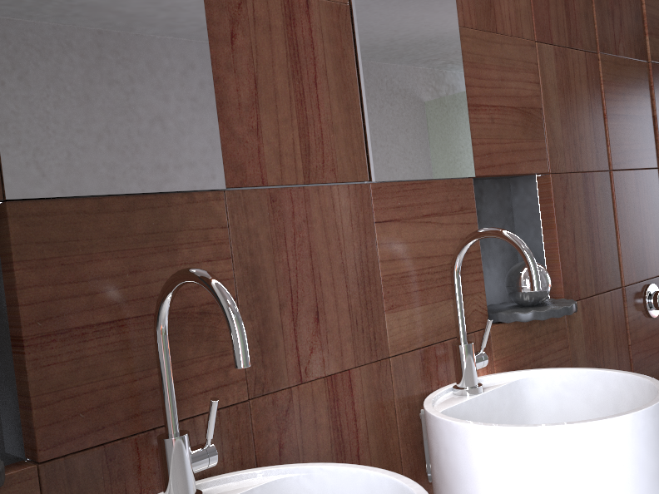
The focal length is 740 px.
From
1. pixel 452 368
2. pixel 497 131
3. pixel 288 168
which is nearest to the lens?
pixel 288 168

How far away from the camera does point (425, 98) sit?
1.44 metres

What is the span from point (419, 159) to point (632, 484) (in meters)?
0.68

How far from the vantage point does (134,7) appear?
1020 mm

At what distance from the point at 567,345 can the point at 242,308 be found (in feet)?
3.17

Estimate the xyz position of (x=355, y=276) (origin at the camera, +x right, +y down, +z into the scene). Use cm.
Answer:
(5, 5, 128)

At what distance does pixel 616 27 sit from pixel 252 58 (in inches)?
51.9

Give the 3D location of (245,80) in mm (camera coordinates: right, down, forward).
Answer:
(-130, -258, 1146)

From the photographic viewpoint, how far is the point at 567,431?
3.54 ft

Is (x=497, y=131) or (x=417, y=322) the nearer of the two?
(x=417, y=322)

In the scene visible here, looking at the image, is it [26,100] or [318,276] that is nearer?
[26,100]

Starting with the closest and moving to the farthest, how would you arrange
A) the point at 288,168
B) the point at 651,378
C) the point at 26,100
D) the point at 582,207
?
1. the point at 26,100
2. the point at 288,168
3. the point at 651,378
4. the point at 582,207

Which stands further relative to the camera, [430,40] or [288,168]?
[430,40]

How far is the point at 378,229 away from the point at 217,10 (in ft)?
1.52

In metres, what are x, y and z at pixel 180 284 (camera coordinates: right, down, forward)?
(-0.18, 0.05, 0.91)

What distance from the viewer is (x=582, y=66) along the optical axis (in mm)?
1899

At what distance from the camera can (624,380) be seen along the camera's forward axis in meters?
1.35

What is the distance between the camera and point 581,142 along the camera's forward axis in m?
1.87

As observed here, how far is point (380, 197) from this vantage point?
4.40 ft

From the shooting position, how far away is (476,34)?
5.20 ft

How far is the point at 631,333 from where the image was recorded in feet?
6.51

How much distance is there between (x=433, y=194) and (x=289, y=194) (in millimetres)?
371

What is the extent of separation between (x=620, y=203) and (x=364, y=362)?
41.9 inches
